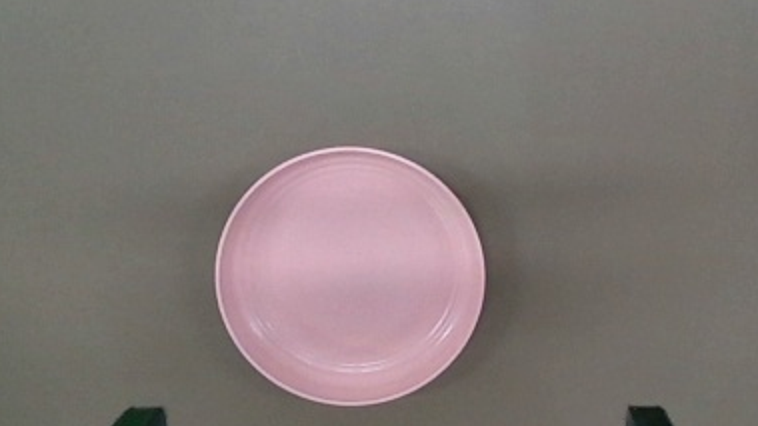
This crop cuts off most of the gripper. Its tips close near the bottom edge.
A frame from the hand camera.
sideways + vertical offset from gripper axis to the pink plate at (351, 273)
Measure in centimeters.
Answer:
Left by 6.5 centimeters, down by 8.4 centimeters
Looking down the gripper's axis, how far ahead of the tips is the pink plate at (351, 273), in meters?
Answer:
About 0.423 meters
